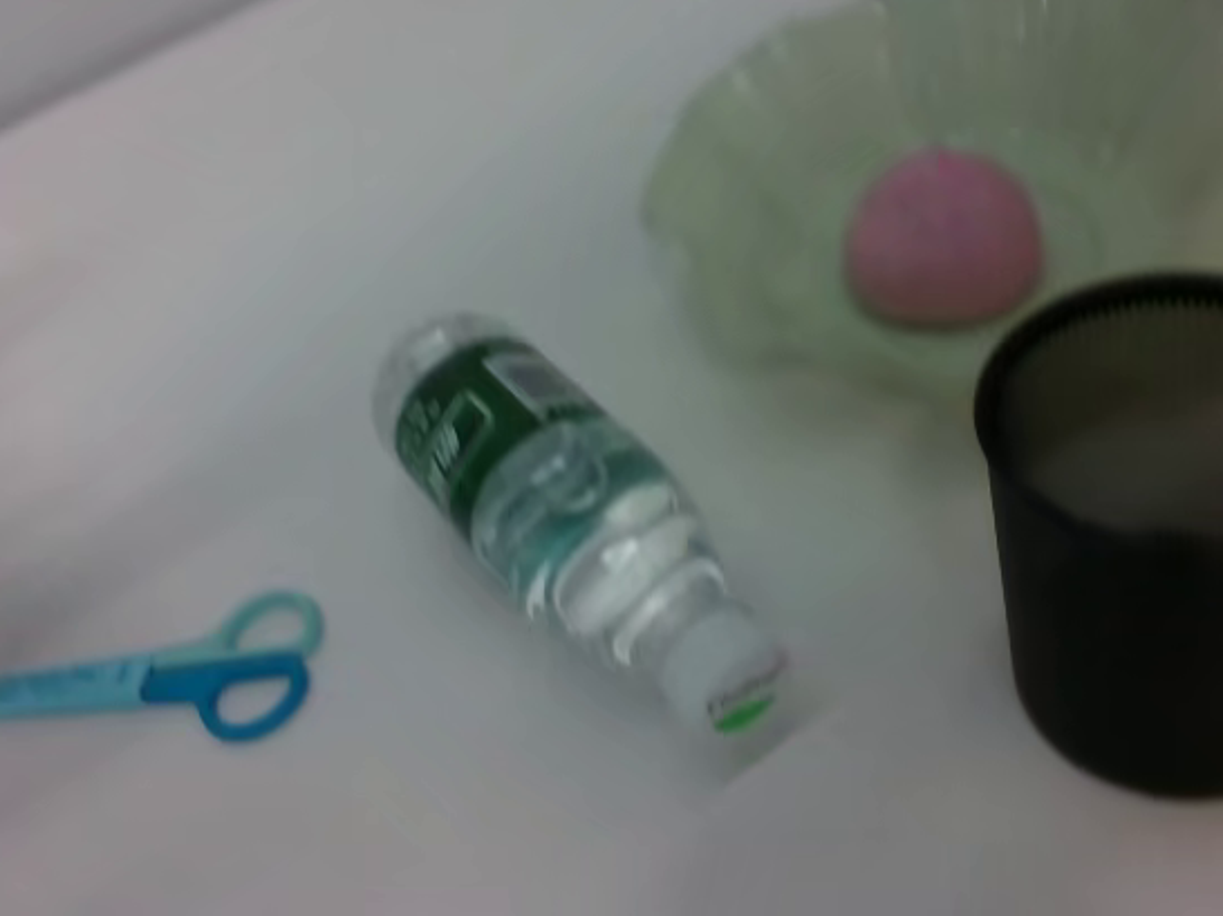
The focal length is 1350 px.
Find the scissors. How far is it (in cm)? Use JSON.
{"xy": [195, 670], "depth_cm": 44.1}
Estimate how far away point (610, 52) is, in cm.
67.3
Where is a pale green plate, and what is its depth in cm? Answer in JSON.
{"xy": [1136, 99], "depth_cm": 49.9}
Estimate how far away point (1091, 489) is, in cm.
36.0
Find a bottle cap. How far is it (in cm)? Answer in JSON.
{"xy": [724, 668], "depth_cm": 34.6}
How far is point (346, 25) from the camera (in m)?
0.763
